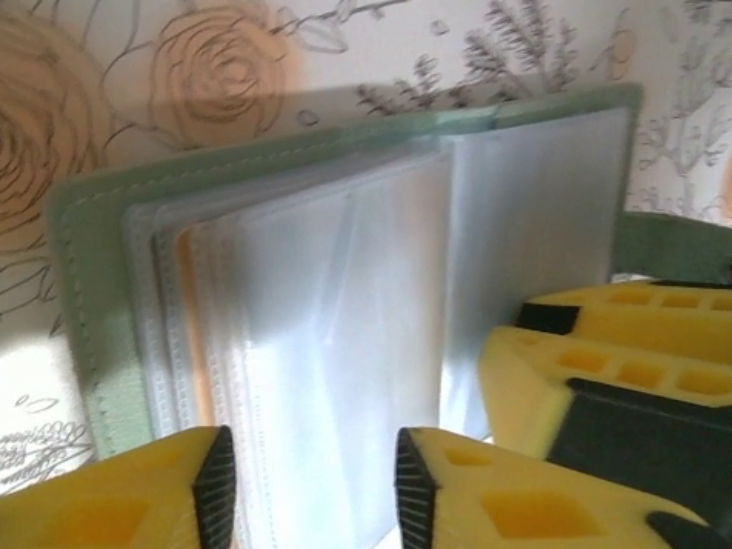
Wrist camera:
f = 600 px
To reach the horizontal middle of the picture, the card holder at x=97, y=326 must slide right.
As viewed by the camera, the gripper fingers sit, relative to the closing strap at x=708, y=257, on the left.
toward the closing strap at x=708, y=257, the camera-relative depth direction for the card holder at x=97, y=326: farther
